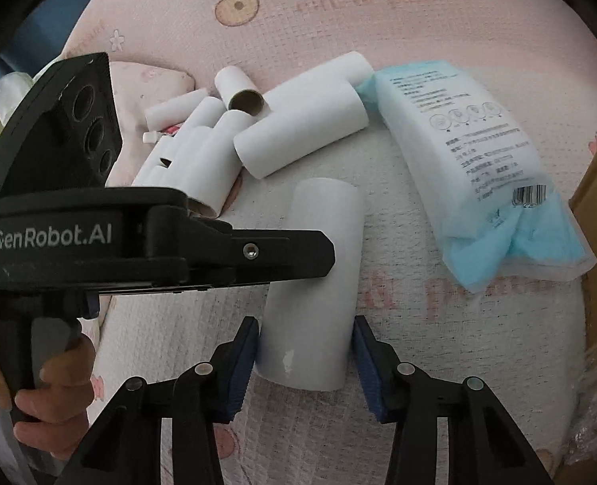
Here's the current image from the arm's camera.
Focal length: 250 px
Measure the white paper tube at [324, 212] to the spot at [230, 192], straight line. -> 0.117 metres
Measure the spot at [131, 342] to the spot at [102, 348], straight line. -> 0.083 metres
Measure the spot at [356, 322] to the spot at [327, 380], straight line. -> 0.030 metres
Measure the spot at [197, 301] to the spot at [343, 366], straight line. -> 0.110 metres
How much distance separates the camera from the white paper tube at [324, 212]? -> 0.120 metres
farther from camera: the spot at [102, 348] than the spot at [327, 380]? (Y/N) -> Y
